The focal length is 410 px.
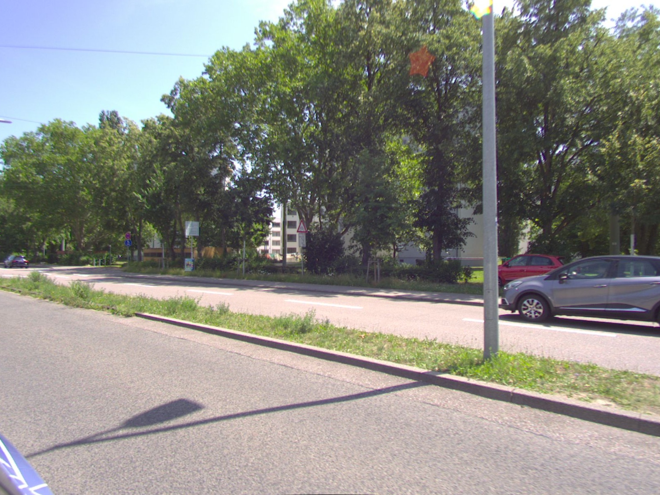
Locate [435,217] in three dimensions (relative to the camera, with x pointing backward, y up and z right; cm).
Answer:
(-2111, 150, 543)

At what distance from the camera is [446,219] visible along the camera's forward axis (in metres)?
21.2

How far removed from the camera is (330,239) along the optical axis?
26.5 meters

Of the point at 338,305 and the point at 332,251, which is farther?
the point at 332,251

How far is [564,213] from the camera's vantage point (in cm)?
1853

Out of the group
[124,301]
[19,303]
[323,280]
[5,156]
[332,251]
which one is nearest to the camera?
[124,301]

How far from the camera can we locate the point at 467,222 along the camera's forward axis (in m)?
22.3

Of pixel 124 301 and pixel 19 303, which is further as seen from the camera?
pixel 19 303

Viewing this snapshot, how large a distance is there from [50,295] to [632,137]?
1890 cm

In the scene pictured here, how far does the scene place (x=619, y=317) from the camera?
8.44 metres

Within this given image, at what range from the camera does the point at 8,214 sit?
220ft

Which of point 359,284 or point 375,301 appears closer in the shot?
point 375,301

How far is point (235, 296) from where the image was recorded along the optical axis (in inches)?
555

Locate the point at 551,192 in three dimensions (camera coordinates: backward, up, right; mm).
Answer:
(-20202, 2628, 10905)

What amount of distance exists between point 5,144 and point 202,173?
139ft

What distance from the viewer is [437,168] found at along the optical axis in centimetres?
2114

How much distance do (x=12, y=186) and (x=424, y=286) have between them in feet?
184

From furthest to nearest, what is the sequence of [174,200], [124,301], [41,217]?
[41,217] → [174,200] → [124,301]

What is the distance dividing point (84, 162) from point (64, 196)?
22.4 feet

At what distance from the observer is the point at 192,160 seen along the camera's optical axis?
121 ft

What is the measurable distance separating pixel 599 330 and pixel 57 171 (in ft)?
198

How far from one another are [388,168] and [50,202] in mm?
50984

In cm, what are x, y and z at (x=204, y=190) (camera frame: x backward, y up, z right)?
(-3871, 516, -1178)
